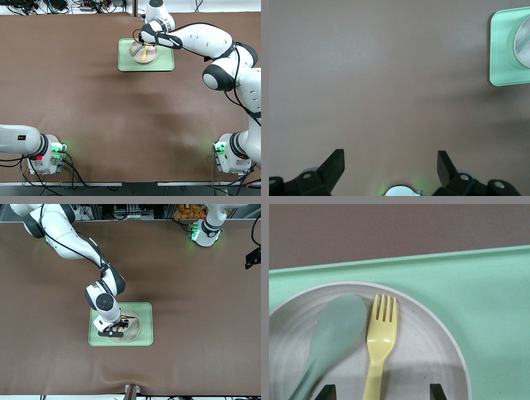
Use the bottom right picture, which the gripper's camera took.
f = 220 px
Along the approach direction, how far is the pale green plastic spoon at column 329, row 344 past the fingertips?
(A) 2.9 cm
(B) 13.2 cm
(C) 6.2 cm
A

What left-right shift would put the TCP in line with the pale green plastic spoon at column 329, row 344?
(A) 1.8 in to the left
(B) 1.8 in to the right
A

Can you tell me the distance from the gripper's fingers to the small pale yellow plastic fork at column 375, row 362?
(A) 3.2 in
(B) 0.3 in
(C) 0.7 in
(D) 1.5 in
D

